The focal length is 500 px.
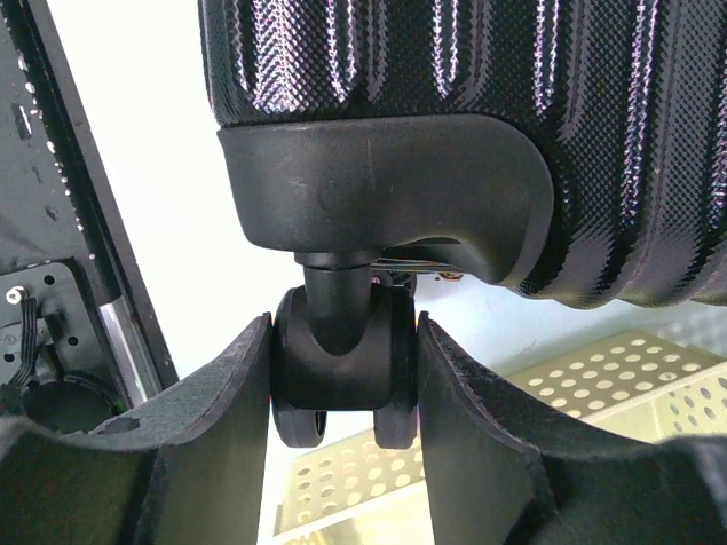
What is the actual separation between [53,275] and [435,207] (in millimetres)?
278

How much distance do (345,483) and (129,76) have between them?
0.269 metres

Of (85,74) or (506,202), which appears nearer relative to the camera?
(506,202)

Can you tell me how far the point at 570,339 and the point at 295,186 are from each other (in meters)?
0.307

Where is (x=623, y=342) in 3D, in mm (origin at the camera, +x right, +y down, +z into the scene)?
(178, 48, 341)

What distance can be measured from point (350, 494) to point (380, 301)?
191mm

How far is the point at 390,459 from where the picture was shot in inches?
11.77

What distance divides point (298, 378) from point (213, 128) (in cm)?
21.1

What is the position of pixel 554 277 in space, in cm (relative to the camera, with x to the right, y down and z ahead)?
(4.4, 0.1, 11.4)

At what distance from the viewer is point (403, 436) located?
5.52 inches

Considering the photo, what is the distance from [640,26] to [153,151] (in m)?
0.265

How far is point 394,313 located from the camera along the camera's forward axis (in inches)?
5.25

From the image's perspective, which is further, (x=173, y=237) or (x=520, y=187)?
(x=173, y=237)

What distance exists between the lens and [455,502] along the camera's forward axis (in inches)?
3.71

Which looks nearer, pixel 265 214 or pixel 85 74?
pixel 265 214

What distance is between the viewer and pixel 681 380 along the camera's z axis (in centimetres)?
27.5

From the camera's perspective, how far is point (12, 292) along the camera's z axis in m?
0.291

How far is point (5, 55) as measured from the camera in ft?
0.879

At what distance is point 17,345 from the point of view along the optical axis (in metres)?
0.299

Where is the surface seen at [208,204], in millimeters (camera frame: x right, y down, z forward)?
(-95, -42, 300)

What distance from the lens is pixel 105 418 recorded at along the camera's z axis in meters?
0.294
